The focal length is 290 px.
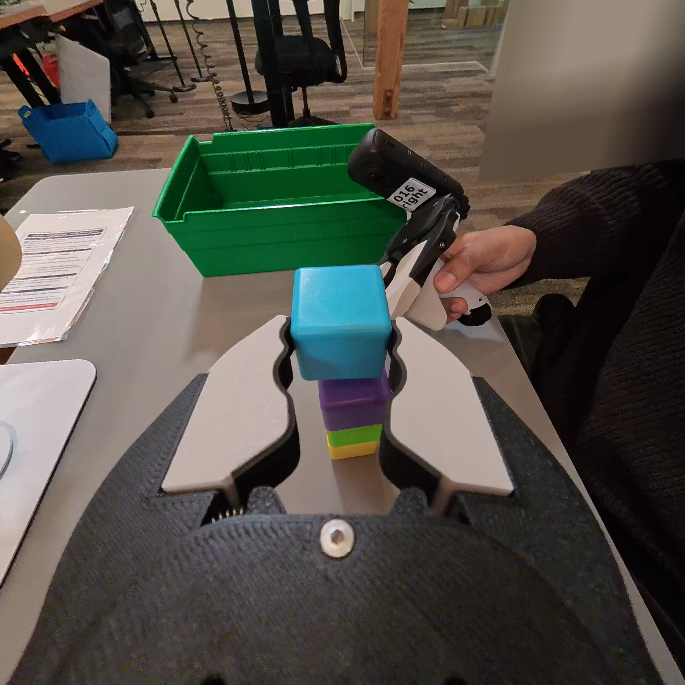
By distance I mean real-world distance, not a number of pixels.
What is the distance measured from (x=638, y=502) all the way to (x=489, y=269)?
0.779 ft

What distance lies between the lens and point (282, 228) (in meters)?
0.342

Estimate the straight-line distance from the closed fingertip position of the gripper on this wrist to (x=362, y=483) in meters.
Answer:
0.172

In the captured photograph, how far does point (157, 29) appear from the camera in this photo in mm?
4270

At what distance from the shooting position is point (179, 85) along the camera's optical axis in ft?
10.228

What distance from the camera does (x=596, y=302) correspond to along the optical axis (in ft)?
1.134

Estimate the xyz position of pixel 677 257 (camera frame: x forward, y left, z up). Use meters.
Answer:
(0.245, -0.286, 0.072)

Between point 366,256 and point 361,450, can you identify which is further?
point 366,256

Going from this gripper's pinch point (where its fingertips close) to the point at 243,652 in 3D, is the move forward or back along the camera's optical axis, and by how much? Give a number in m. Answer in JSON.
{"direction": "back", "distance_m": 0.106}

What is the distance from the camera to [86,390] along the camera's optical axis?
0.305m

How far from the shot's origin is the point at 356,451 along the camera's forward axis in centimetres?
24.0

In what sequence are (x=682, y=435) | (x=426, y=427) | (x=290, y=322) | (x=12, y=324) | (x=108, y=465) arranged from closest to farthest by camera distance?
(x=426, y=427) < (x=290, y=322) < (x=682, y=435) < (x=108, y=465) < (x=12, y=324)

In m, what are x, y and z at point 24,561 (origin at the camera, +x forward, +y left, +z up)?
(0.225, 0.249, -0.172)

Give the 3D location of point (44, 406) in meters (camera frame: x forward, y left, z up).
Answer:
(0.295, 0.307, -0.066)

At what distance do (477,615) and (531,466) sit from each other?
35 mm

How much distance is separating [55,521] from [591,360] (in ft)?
1.730

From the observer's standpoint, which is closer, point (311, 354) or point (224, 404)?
point (224, 404)

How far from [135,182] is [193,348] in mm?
453

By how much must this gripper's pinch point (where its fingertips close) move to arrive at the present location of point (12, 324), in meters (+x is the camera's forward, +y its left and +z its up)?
(0.217, 0.413, 0.013)

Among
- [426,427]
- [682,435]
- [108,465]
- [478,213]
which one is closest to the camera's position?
[426,427]

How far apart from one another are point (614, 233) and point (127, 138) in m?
3.320

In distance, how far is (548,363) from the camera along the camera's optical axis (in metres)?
0.351

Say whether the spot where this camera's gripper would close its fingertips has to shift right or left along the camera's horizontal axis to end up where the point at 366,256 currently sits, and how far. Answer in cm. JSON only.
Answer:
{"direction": "right", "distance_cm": 3.5}

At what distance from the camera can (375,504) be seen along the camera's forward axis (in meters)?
0.242

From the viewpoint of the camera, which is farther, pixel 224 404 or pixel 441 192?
pixel 441 192

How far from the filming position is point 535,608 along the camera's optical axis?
4.2cm

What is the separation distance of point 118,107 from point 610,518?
4256 millimetres
